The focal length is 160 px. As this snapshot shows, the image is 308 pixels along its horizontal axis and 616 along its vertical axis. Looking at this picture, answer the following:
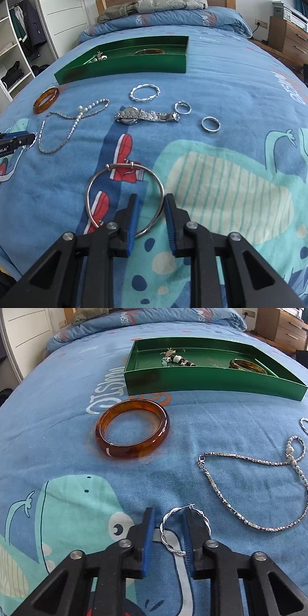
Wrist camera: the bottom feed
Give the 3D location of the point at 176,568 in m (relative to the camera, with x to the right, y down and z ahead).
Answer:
(0.015, 0.075, 0.094)

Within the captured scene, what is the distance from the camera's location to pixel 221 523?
10.6 centimetres

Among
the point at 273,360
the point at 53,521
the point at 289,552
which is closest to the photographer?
the point at 289,552

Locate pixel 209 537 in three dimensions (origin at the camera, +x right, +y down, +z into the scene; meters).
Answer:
(0.032, 0.045, 0.083)

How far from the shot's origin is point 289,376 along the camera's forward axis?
19.4 cm

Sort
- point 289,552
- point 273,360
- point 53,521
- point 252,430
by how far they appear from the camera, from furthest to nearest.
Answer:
point 273,360
point 252,430
point 53,521
point 289,552

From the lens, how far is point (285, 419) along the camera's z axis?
0.500 ft

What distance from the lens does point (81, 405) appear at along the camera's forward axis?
0.664 feet

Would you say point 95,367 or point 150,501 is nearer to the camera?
point 150,501

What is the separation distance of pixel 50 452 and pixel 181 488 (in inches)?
6.11

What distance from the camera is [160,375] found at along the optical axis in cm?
17.6

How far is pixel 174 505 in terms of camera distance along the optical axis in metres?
0.119

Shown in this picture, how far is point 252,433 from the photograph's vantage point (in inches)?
5.69

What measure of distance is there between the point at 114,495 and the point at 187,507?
5.9cm

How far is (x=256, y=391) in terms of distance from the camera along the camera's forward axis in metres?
0.184

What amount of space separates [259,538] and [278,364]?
345 millimetres

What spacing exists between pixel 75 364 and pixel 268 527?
1.780ft

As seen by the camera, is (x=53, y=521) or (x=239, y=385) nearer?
(x=53, y=521)

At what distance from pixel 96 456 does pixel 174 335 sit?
555 mm

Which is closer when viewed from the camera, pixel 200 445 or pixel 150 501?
pixel 150 501

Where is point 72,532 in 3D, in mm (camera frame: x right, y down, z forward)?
(-70, 58, 114)

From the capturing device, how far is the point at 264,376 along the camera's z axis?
16.2cm

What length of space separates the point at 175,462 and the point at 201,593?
0.357 ft
